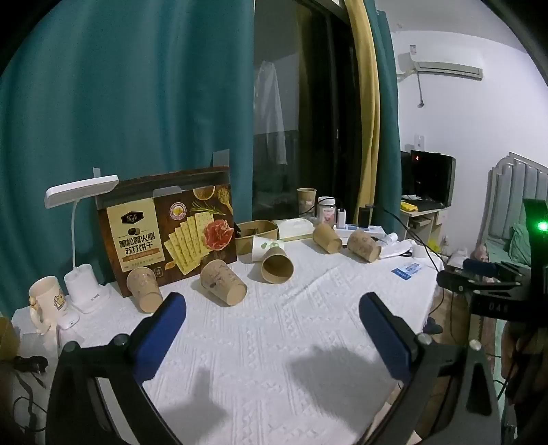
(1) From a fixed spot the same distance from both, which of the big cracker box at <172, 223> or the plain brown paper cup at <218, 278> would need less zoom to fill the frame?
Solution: the big cracker box
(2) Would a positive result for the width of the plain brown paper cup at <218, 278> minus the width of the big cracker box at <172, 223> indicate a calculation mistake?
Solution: yes
